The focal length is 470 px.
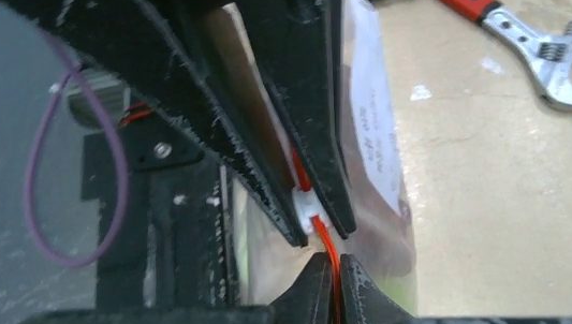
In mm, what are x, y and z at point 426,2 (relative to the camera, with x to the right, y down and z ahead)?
(138, -156, 439)

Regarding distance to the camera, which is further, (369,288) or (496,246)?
(496,246)

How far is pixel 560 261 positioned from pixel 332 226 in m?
0.282

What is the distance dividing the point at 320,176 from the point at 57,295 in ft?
1.234

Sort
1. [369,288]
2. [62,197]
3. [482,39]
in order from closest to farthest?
[369,288] < [482,39] < [62,197]

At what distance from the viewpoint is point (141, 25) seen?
3.43 inches

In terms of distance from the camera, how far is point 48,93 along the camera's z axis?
0.497 metres

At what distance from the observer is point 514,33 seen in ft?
1.298

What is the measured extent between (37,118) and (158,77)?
45.0 cm

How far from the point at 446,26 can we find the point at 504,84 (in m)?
0.080

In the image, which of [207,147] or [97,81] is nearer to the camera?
[207,147]

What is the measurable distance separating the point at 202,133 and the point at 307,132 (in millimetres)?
24

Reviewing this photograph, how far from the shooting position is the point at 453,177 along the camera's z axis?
37.8cm

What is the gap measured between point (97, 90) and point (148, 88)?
0.407 metres

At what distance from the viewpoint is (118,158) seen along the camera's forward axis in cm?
39.5

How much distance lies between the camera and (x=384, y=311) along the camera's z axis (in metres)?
0.091

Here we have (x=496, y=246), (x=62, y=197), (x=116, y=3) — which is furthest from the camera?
(x=62, y=197)

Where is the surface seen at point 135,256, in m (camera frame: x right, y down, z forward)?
(-0.126, 0.080, 0.416)

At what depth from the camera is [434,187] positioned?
0.379 m

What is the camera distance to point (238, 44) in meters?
0.125

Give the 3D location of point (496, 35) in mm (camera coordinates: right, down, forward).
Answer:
(194, -116, 405)

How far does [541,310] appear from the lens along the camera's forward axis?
330mm

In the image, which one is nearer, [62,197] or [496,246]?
[496,246]
